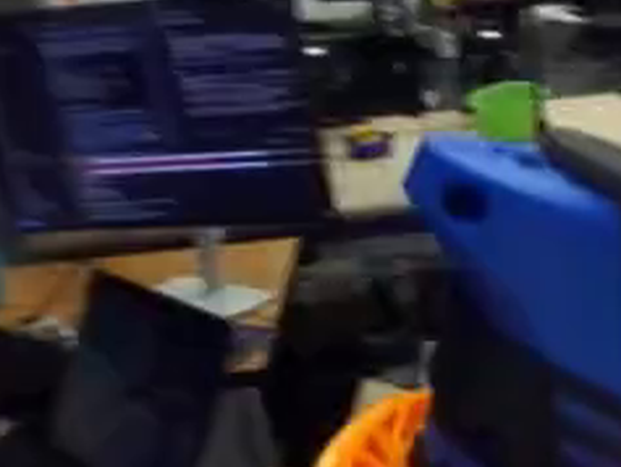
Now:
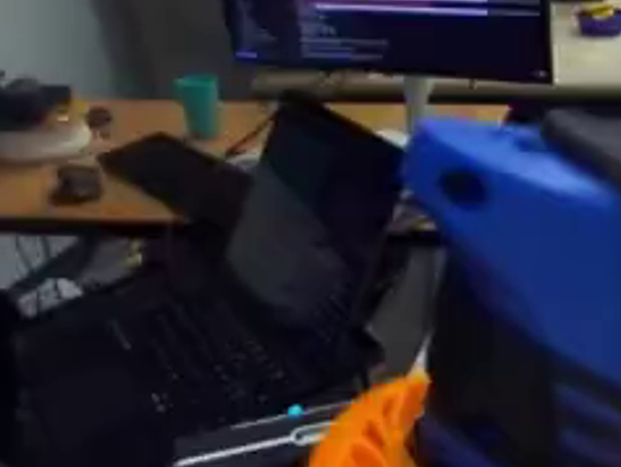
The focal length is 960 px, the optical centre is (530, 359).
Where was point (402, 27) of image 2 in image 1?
[187, 185]
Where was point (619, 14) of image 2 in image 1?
[384, 137]
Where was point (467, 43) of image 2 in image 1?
[253, 193]
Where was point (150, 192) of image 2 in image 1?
out of view
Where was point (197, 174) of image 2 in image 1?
out of view
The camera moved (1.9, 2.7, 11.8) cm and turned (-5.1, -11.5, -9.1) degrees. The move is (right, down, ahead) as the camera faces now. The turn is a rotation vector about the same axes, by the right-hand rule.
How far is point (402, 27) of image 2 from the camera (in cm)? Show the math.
In image 1: (187, 185)
Lens distortion: small
With the camera's turn undone = (187, 185) rotated by (5.1, 11.5, 9.1) degrees = (424, 69)
Parallax in y = 69 - 27 = 42 px
Pixels from centre = 69 - 359 = -290 px
Depth = (focal length · move down - pixels from centre · move ahead) / parallax = (960 · 2.7 - (-290) · 11.8) / 42 = (2592 - (-3422)) / 42 = 6014 / 42 = 143.2 cm
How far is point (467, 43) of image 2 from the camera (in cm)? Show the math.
In image 1: (253, 193)
Lens distortion: small
With the camera's turn undone = (253, 193) rotated by (5.1, 11.5, 9.1) degrees = (484, 84)
Parallax in y = 84 - 43 = 41 px
Pixels from centre = 84 - 359 = -275 px
Depth = (focal length · move down - pixels from centre · move ahead) / parallax = (960 · 2.7 - (-275) · 11.8) / 41 = (2592 - (-3245)) / 41 = 5837 / 41 = 142.4 cm
